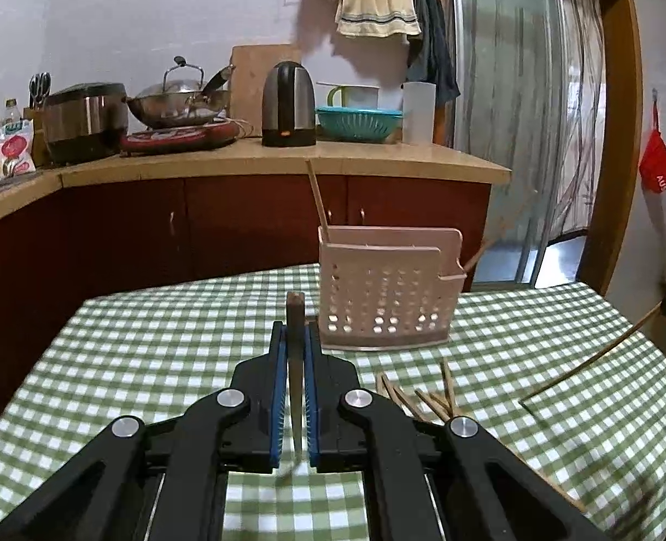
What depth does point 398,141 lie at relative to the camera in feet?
3.547

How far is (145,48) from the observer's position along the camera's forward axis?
94.8 centimetres

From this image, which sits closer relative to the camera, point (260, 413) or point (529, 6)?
point (260, 413)

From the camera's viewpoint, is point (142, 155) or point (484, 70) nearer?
point (142, 155)

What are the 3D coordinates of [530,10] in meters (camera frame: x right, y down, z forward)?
(1.147, -1.367, 1.184)

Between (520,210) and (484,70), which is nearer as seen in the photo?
(484,70)

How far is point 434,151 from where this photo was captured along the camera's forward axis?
0.929 metres

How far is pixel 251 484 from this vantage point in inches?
9.83

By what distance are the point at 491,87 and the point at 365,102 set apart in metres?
0.905

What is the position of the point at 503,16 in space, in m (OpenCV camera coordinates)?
(0.946, -1.286, 1.216)

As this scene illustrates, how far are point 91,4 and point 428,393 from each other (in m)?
1.722

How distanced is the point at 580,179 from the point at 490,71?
3.091ft

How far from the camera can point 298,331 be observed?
0.109 m

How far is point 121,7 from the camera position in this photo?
838mm

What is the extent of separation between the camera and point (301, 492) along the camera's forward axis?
249mm

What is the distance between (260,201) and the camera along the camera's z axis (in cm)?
72.4

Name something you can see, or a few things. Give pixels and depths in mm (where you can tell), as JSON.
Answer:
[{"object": "kitchen counter", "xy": [285, 158], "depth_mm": 674}, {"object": "wooden chopstick", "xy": [294, 312]}, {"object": "pink perforated utensil basket", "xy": [383, 298], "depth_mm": 398}, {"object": "kettle", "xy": [288, 105], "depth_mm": 769}]

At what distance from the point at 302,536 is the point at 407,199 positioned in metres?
0.694
